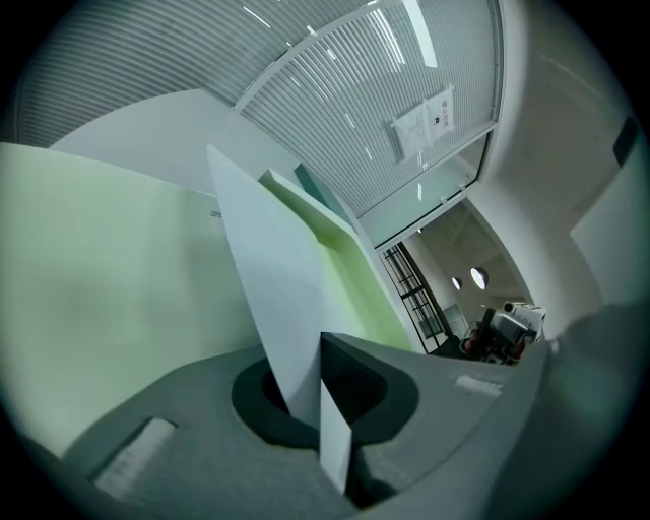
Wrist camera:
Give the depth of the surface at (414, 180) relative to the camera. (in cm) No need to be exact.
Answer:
101 cm.
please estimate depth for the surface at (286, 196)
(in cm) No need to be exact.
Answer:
17 cm.
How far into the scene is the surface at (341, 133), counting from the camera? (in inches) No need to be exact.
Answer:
24 in.
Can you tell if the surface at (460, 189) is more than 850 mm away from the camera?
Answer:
Yes.
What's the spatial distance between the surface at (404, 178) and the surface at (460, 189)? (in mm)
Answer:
1240 mm.
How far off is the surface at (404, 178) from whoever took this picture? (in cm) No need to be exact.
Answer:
97 cm.
